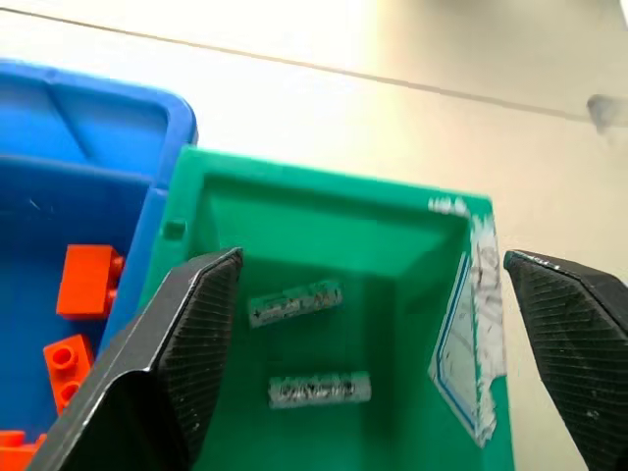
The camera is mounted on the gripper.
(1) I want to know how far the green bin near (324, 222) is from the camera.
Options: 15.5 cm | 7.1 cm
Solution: 15.5 cm
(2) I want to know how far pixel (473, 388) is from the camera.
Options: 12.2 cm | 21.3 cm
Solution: 12.2 cm
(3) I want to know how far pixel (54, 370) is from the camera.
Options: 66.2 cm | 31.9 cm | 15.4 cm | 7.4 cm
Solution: 15.4 cm
